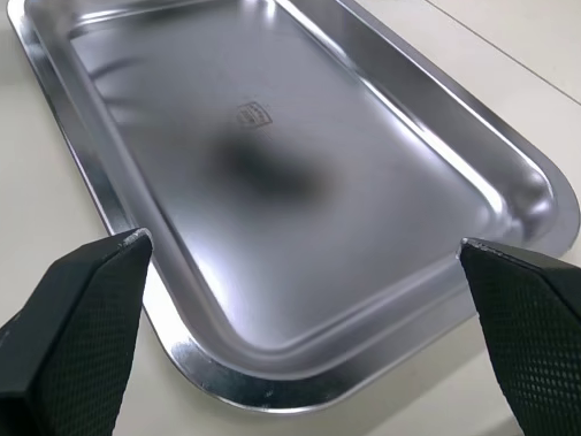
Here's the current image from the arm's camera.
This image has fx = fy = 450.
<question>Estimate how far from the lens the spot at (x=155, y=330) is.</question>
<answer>Close to 14.9 centimetres.</answer>
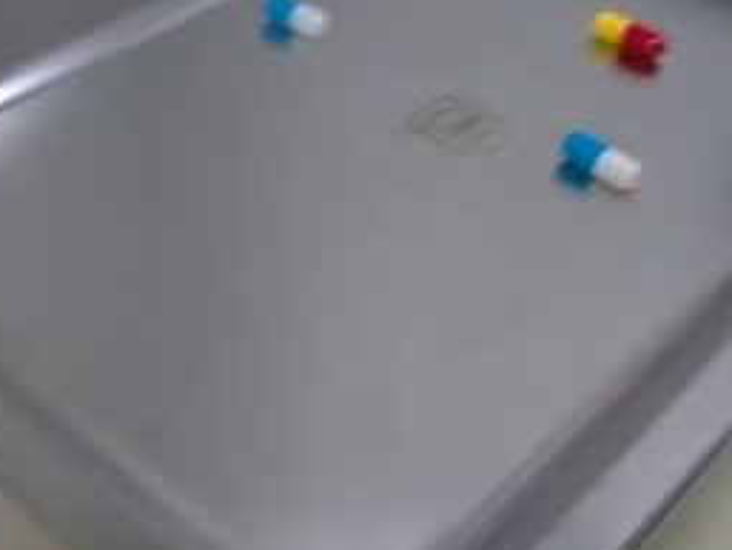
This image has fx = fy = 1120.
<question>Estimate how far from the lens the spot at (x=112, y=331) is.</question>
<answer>Close to 21.7 centimetres.</answer>
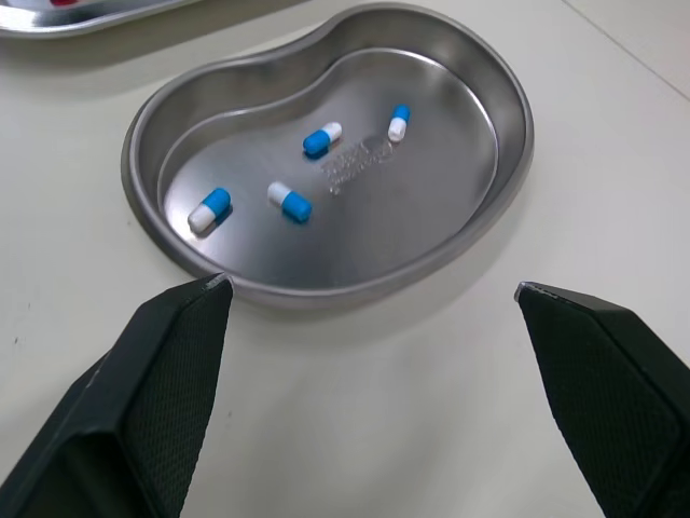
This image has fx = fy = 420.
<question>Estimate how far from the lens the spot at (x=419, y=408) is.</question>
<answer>Close to 14.1 centimetres.</answer>
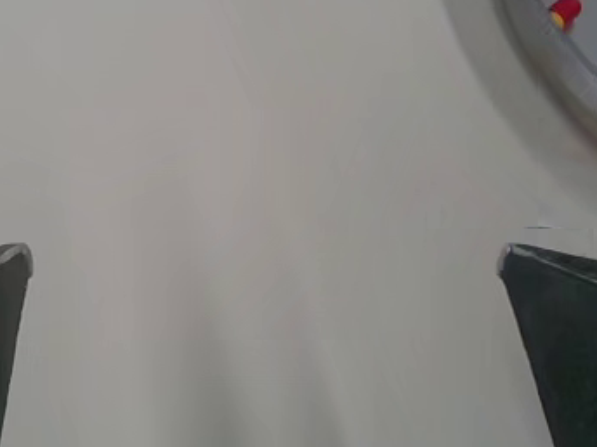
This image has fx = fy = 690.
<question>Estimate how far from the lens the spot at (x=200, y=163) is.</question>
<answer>Close to 19.5 centimetres.</answer>
